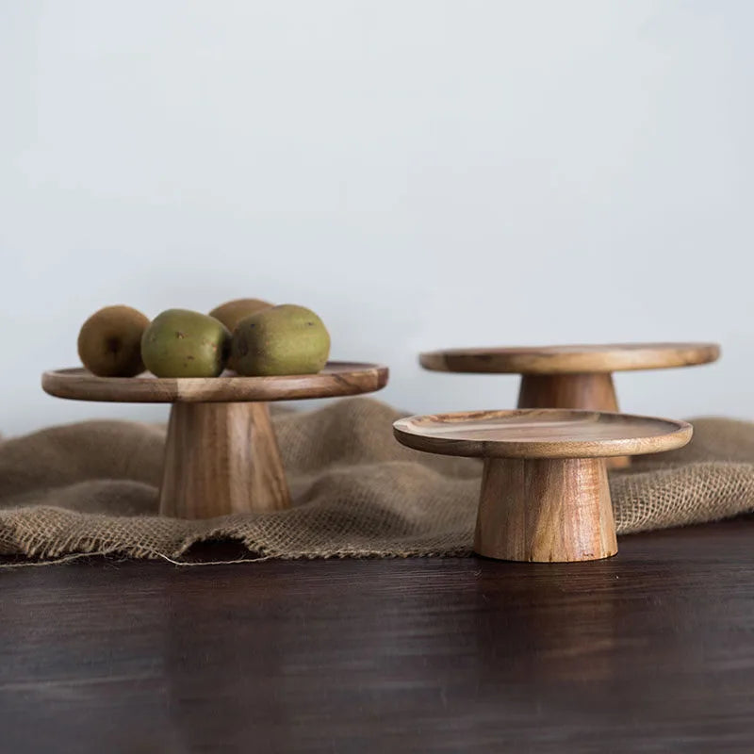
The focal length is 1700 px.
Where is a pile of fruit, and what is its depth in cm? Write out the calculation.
Position in the image: (204, 340)
Endpoints: (78, 344), (329, 338)
Apparent size = √((329 − 78)² + (344 − 338)²) = 251 px
Physical size ≈ 18.1 cm
Depth = focal length × physical size / apparent size = 1700 × 18.1 / 251 = 122.6 cm
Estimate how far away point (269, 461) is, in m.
1.29
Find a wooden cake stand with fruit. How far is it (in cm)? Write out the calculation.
Position in the image: (220, 429)
Endpoints: (47, 392), (384, 386)
Apparent size = √((384 − 47)² + (392 − 386)²) = 337 px
Physical size ≈ 25.0 cm
Depth = focal length × physical size / apparent size = 1700 × 25.0 / 337 = 126.1 cm
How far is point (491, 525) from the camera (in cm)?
113.2
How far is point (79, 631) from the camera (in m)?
1.01
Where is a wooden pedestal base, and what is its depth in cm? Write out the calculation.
Position in the image: (546, 511)
Endpoints: (480, 509), (612, 511)
Apparent size = √((612 − 480)² + (511 − 509)²) = 132 px
Physical size ≈ 8.6 cm
Depth = focal length × physical size / apparent size = 1700 × 8.6 / 132 = 110.8 cm
